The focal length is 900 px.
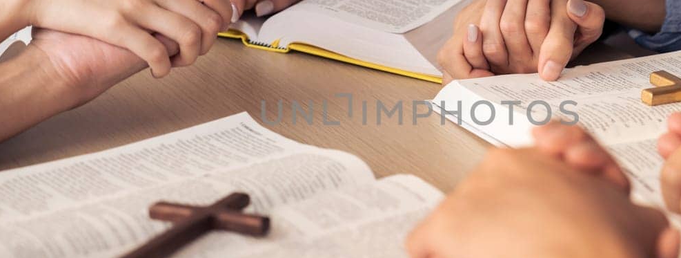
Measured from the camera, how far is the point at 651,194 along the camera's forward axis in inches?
26.8

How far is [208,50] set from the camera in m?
0.96

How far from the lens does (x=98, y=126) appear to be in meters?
0.91

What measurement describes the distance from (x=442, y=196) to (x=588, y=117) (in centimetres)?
23

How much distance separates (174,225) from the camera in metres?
0.61

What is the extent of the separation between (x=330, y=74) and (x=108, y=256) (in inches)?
20.1

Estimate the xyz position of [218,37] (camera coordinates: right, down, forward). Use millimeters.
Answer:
(-162, -123, 1216)

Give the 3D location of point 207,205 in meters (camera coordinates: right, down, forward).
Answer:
(-0.10, 0.05, 0.66)

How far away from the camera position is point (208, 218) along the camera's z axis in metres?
0.61

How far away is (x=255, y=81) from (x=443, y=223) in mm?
646

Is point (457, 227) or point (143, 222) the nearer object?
point (457, 227)

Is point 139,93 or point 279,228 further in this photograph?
point 139,93

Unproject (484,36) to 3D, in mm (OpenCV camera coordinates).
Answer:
(162, -104, 1002)

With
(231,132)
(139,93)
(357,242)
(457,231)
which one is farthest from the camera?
(139,93)

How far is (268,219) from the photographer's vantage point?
2.02 ft

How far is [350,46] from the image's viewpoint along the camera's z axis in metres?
1.10

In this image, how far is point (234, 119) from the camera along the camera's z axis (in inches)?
33.8

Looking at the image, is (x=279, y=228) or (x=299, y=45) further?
(x=299, y=45)

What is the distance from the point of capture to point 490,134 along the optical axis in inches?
33.6

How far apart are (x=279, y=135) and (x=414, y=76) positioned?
279mm

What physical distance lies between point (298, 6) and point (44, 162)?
0.48m

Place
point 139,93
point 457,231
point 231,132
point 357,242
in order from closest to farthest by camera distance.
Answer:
point 457,231
point 357,242
point 231,132
point 139,93

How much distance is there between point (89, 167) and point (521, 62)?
487 mm
